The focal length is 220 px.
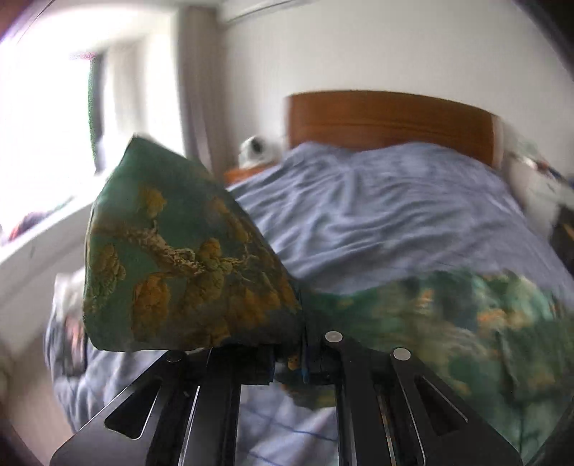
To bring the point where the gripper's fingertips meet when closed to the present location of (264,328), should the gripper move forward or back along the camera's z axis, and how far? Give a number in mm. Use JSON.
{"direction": "back", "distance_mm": 61}

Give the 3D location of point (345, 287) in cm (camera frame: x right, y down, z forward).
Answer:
(11.4, 9.2, 40.4)

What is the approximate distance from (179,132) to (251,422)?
2.23m

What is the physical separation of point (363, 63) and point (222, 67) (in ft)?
4.67

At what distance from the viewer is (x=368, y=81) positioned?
4.672ft

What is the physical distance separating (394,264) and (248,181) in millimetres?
843

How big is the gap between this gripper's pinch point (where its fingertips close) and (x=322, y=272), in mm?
305

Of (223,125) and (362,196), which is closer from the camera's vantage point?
(362,196)

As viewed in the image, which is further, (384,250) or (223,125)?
(223,125)

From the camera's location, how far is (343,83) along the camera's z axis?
4.996ft

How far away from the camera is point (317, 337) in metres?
0.08

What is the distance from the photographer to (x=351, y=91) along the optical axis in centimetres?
145.2

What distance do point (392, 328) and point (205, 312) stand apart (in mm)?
297

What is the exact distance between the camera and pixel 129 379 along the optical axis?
0.22m

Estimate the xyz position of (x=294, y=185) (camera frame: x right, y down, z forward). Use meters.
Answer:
(0.043, -0.243, 1.007)

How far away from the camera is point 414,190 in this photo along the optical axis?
974mm

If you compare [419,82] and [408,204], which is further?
[419,82]

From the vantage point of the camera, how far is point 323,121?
164.7 centimetres

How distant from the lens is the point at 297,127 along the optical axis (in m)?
1.76

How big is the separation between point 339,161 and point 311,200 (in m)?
0.69

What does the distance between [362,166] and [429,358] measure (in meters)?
1.30

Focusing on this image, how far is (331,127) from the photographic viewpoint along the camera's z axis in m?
1.63

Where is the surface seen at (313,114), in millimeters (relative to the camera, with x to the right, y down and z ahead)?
(237, -1043, 1661)

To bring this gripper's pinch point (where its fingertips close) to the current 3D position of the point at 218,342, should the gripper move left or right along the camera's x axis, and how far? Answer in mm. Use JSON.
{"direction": "left", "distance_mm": 20}

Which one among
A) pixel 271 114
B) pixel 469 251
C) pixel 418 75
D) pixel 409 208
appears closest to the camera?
pixel 469 251

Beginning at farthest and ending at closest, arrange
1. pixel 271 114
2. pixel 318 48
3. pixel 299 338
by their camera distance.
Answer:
pixel 271 114
pixel 318 48
pixel 299 338

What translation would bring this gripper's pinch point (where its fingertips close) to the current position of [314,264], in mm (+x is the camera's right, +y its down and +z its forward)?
(57, 16, 301)
